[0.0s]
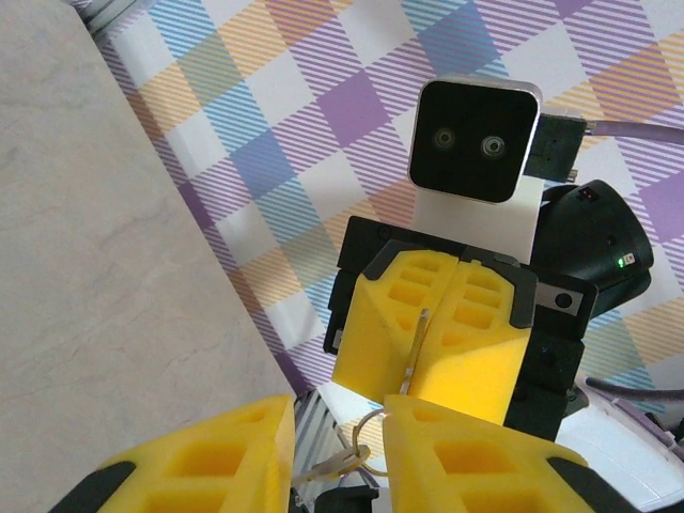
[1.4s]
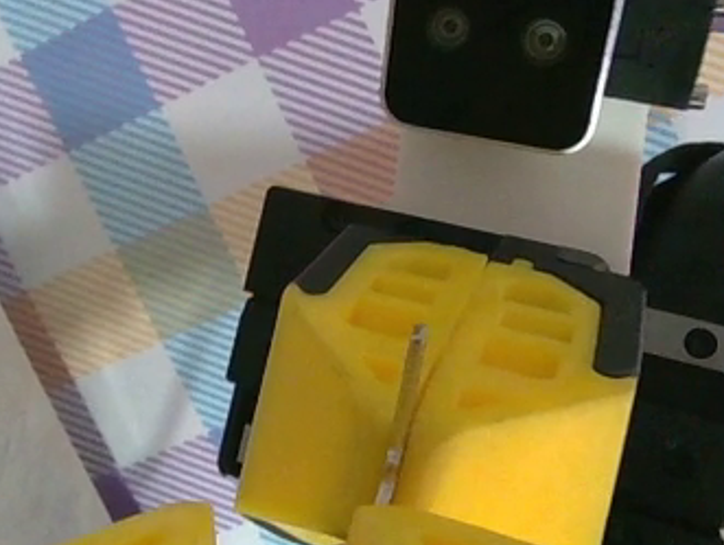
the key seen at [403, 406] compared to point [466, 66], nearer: key seen at [403, 406]
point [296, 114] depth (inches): 26
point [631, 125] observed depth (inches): 7
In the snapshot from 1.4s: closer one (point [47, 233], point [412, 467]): point [412, 467]
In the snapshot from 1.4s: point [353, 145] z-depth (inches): 27
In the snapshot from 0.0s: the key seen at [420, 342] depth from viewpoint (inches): 4
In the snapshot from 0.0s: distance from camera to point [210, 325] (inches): 23
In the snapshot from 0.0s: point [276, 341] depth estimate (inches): 30
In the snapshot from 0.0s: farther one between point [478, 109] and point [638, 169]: point [638, 169]
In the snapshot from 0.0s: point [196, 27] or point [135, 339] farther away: point [196, 27]
